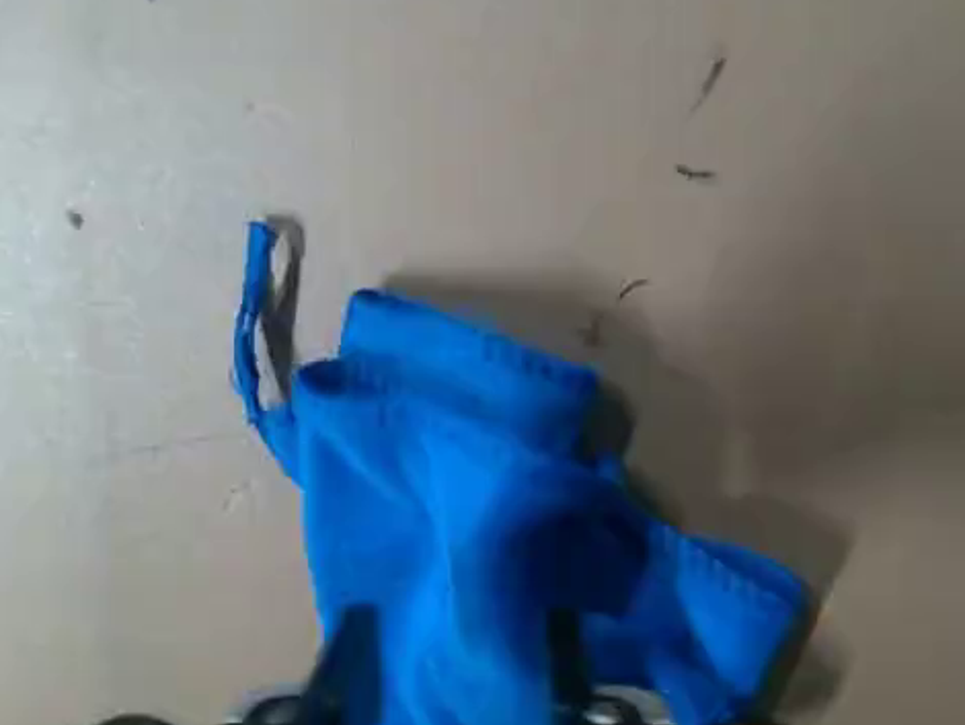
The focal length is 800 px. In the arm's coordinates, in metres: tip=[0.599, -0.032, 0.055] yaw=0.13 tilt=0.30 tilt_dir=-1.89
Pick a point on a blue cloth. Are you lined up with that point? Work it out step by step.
Blue cloth: at (456, 514)
Spot straight below the gripper: (465, 639)
Gap right in the picture ~ -0.002 m
Gap up in the picture ~ 0.022 m
Picture right, in the arm's axes = (cos(yaw), sin(yaw)) = (cos(0.13), sin(0.13)) = (0.992, 0.130)
Picture up, in the arm's axes = (-sin(yaw), cos(yaw)) = (-0.130, 0.992)
Move = gap right * picture right + gap up * picture up = -0.002 * (0.992, 0.130) + 0.022 * (-0.130, 0.992) = (-0.005, 0.022) m
New position = tip + move = (0.599, -0.032) + (-0.005, 0.022) = (0.594, -0.010) m
Length of the move = sqrt((-0.005)**2 + 0.022**2) = 0.023 m
Lined up (within 0.02 m)? 0.023 >= 0.02, so no
